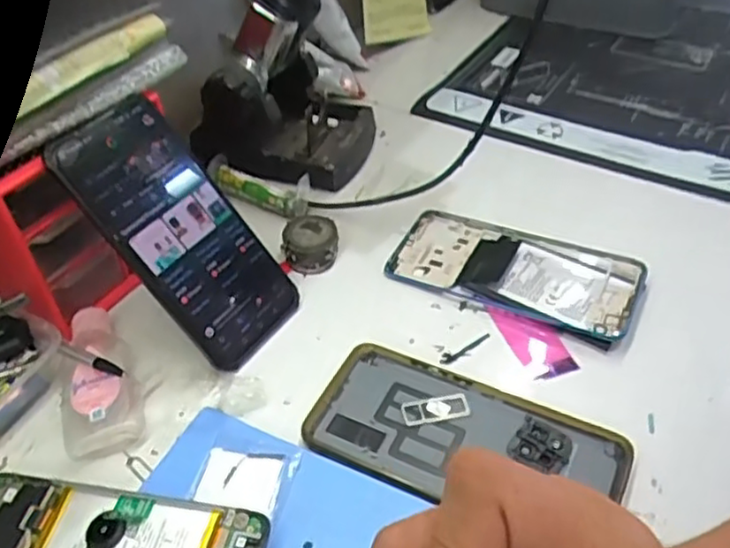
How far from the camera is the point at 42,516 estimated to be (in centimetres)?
34.2

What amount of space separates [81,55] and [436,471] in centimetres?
30.7

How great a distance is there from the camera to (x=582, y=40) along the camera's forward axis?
2.431ft

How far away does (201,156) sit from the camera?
1.915 feet

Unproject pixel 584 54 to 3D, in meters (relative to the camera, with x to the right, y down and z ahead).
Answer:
(0.232, -0.232, 0.721)

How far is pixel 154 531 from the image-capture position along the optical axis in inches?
12.72

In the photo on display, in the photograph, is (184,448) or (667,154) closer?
(184,448)

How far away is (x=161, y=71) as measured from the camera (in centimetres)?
44.1

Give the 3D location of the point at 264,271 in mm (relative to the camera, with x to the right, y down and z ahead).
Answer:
(-66, -1, 447)

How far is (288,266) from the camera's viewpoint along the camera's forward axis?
1.582 feet

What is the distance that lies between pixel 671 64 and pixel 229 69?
0.442 meters

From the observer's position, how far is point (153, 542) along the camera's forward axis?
320 millimetres

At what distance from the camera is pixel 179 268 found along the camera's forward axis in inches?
16.25

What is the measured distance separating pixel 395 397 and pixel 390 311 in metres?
0.076

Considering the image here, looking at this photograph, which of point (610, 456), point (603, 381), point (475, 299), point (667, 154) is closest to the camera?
point (610, 456)

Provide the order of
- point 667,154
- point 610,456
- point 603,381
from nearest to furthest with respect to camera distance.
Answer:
point 610,456 → point 603,381 → point 667,154

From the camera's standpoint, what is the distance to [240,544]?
0.314 meters

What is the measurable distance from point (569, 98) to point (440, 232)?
24.3 cm

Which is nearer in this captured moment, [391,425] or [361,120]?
[391,425]

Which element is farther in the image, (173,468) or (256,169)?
(256,169)

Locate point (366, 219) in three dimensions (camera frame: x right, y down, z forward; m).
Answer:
(0.001, -0.042, 0.528)

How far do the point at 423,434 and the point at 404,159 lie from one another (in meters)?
0.283
